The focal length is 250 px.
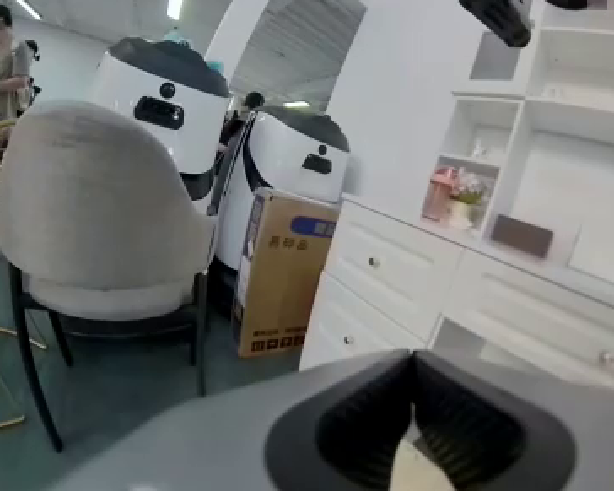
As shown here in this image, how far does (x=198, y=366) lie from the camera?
2.224ft

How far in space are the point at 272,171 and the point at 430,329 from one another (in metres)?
0.986

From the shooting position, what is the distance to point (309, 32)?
2685mm

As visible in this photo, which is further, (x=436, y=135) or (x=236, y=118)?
(x=236, y=118)

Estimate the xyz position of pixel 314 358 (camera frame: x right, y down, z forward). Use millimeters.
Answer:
(9, 351, 788)

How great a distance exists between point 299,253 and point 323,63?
3739 mm

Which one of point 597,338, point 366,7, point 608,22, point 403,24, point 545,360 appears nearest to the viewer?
point 597,338

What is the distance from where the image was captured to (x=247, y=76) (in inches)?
201.19

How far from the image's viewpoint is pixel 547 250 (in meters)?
0.583

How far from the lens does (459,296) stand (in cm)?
40.8

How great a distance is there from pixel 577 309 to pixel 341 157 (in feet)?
4.110

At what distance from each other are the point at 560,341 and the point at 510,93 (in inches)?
31.48

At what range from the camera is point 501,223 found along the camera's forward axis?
2.276 feet

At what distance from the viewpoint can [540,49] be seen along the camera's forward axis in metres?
0.483

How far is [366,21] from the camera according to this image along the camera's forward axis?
1.656m

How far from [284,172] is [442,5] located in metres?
1.460

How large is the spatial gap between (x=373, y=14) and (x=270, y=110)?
1.435m

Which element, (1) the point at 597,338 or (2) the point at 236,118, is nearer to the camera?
(1) the point at 597,338

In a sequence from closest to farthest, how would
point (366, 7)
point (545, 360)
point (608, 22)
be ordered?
point (545, 360)
point (608, 22)
point (366, 7)

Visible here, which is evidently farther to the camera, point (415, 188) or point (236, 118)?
point (236, 118)

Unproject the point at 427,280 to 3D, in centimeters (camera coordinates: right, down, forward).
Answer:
(23.7, 7.7, 47.0)

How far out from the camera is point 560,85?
0.551 meters

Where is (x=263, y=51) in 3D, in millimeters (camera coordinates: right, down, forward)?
(-923, -3067, 3676)
